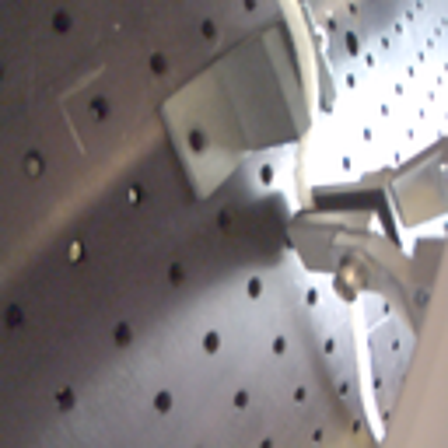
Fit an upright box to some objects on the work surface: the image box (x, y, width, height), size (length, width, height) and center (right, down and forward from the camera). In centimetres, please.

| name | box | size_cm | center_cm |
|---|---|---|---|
| metal angle bracket | [161, 21, 151, 179] | [4.7, 2.9, 2.9] | [0.7, -3.0, 12.4] |

